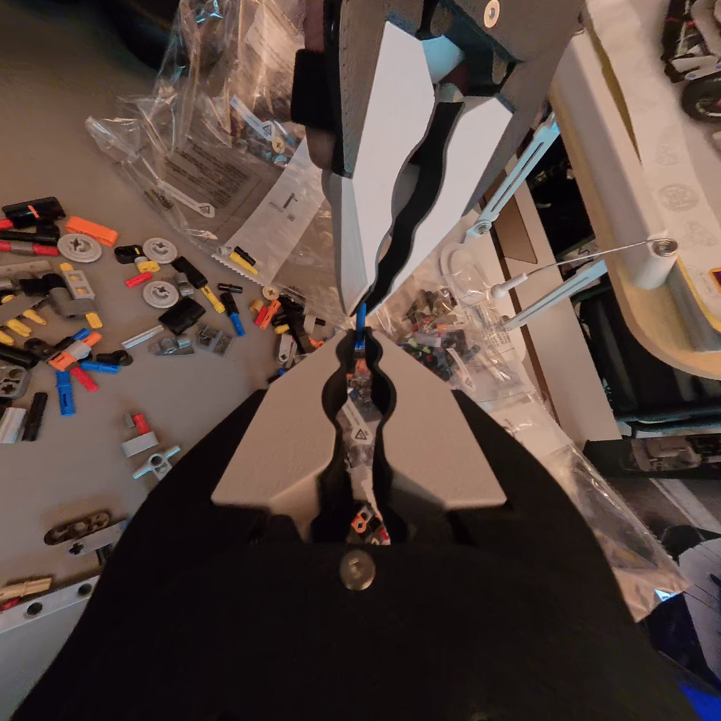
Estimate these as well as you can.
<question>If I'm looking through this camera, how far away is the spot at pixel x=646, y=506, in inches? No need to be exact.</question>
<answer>12 inches from the camera.</answer>
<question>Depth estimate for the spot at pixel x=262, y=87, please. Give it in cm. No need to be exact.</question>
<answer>Roughly 24 centimetres from the viewpoint.</answer>
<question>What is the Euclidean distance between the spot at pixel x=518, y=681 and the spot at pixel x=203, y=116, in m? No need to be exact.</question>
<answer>About 0.34 metres apart.</answer>
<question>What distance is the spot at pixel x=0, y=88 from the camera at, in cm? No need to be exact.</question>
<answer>That's 18 centimetres.</answer>
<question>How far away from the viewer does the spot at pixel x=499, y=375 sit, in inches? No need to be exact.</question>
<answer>I'd estimate 10 inches.</answer>
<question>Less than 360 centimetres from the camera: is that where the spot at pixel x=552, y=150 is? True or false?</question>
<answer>True</answer>
